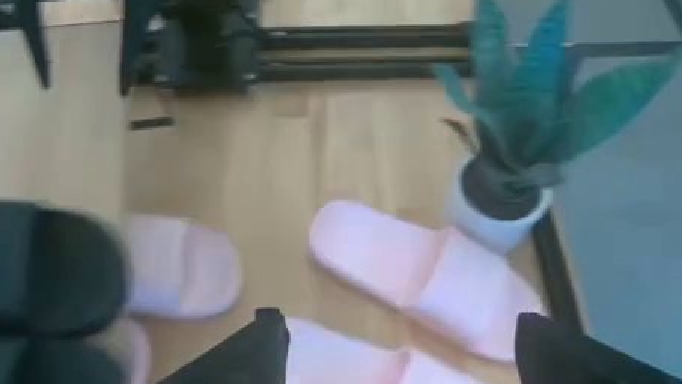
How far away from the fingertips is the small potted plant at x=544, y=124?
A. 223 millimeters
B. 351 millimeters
B
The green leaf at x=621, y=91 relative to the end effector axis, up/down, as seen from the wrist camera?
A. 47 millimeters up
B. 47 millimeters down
A
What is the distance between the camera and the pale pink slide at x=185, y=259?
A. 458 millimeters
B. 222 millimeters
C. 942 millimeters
A
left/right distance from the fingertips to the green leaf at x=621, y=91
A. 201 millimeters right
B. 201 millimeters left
A
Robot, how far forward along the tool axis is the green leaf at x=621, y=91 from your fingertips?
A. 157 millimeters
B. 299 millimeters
B
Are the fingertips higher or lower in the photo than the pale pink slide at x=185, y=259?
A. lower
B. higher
A
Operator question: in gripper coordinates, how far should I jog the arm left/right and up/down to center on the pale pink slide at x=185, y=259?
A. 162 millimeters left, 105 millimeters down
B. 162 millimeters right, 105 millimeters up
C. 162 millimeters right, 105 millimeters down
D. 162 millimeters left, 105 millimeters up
A
